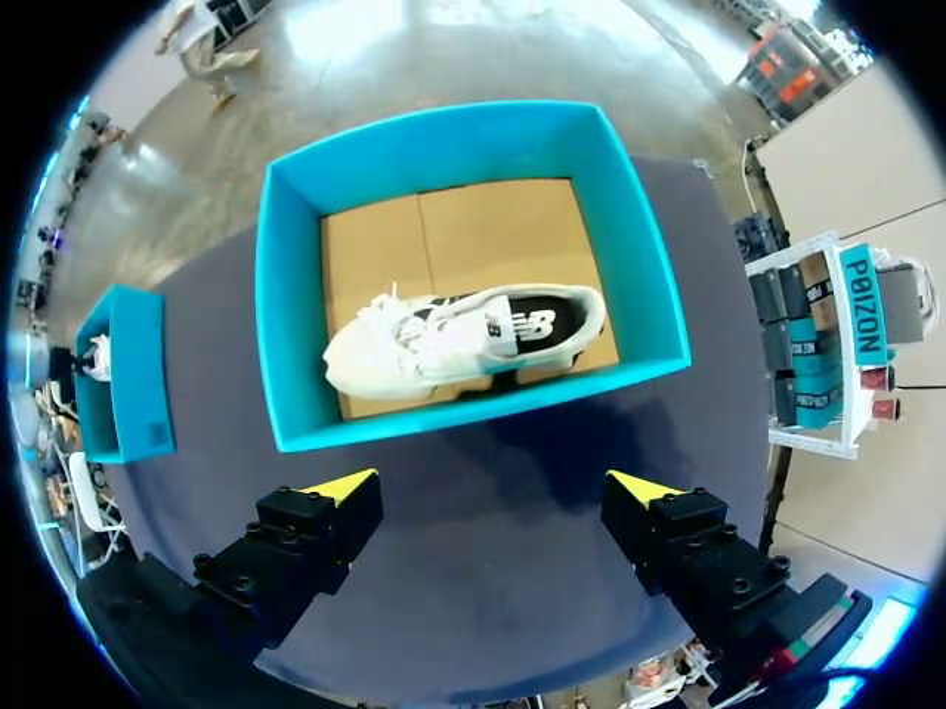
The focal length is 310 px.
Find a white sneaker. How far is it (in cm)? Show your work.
Position in the image: (466, 337)
Opposite edges: (462, 296), (466, 385)
Span in the image = sqrt((466 - 462)^2 + (385 - 296)^2) = 89 px
True span: about 7.9 cm
Distance = focal length * true span / span in the image = 310 * 7.9 / 89 = 27.5 cm
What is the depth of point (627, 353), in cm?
34.9
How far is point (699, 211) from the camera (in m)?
0.402
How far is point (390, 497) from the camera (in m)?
0.355
